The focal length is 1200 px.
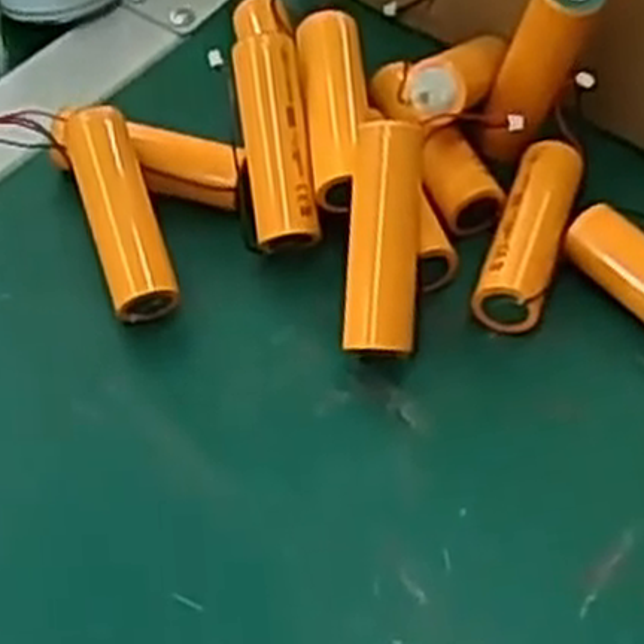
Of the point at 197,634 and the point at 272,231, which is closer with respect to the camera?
the point at 197,634

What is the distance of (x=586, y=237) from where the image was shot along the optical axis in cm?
40.9

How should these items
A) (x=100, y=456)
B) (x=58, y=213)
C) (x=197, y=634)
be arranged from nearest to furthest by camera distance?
(x=197, y=634) < (x=100, y=456) < (x=58, y=213)

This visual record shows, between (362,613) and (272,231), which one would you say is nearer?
(362,613)

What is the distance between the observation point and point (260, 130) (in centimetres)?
41.5

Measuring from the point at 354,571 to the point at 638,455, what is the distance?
9.7 cm

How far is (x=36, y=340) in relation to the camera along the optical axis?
0.397 m

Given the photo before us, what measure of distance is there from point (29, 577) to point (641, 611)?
176 mm

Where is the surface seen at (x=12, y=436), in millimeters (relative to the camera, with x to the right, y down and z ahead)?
(-99, 36, 373)

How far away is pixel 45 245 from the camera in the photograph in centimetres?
42.1

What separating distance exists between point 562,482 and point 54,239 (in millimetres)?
193

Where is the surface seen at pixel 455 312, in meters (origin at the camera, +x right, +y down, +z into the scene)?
(0.044, -0.003, 0.405)

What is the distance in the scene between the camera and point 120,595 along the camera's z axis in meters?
0.335

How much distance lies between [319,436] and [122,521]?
0.067 meters

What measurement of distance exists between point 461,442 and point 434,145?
11.2cm

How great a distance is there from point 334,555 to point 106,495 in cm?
7.3

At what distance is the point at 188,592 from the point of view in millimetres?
337

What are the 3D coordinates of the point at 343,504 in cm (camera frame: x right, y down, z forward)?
(0.7, 5.5, 35.8)

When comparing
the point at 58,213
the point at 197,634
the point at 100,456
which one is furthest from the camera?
the point at 58,213

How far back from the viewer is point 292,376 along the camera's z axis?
390 mm

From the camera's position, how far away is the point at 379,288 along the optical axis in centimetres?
38.2

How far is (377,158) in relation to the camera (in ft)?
1.267
